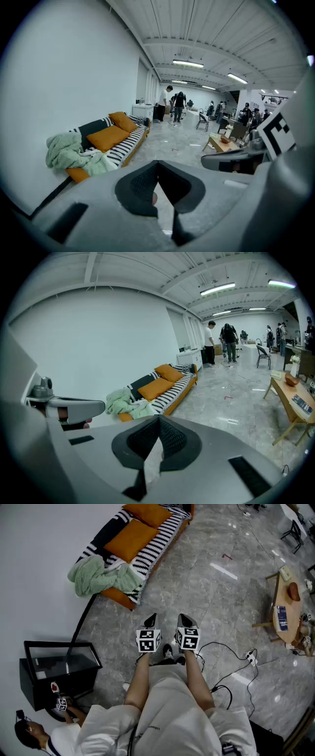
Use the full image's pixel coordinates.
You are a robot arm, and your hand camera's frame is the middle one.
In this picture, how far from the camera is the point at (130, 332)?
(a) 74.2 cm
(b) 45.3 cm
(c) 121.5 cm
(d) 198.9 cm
(c) 121.5 cm

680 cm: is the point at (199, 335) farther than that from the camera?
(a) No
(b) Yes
(a) No

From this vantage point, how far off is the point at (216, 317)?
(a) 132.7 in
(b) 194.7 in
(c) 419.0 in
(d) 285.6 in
(a) 132.7 in

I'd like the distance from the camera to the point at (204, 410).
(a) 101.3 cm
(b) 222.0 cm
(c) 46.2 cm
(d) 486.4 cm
(a) 101.3 cm

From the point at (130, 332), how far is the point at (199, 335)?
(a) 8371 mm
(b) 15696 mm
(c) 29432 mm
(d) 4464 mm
(d) 4464 mm

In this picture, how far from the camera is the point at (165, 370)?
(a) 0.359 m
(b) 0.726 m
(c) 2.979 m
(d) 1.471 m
(d) 1.471 m

